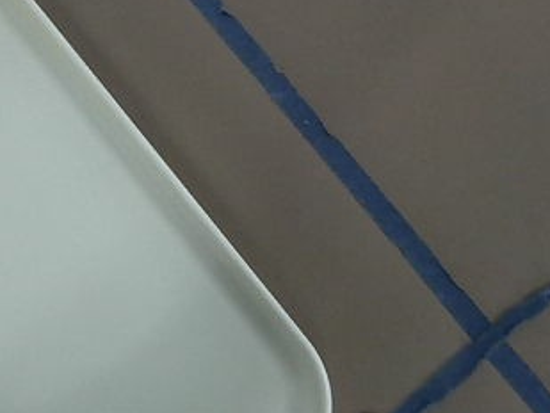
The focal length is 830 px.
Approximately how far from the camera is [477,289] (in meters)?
0.323

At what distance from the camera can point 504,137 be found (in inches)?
13.07

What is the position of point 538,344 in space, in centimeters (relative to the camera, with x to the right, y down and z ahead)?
(10.2, 5.3, 32.1)

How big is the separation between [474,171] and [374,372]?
8.9 centimetres

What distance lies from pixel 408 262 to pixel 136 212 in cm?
10.8

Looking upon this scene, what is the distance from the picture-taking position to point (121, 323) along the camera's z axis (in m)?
0.316

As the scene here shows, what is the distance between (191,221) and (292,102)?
0.207 feet

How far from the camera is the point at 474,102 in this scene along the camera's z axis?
13.13 inches

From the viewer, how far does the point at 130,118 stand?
32.9 centimetres

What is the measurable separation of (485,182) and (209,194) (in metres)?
0.110

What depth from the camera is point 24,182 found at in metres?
0.322

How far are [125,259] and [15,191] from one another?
0.165 feet

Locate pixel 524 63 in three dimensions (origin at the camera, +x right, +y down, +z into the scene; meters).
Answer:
(0.103, -0.059, 0.336)

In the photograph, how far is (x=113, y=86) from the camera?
33.0cm

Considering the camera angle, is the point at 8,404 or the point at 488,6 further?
the point at 488,6

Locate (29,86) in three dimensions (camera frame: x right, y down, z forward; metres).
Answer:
(-0.097, -0.047, 0.327)

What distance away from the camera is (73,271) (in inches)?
12.52

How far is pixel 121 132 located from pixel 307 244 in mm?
84

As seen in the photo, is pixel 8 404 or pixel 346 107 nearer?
pixel 8 404

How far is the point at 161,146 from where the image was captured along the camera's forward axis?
0.328 m
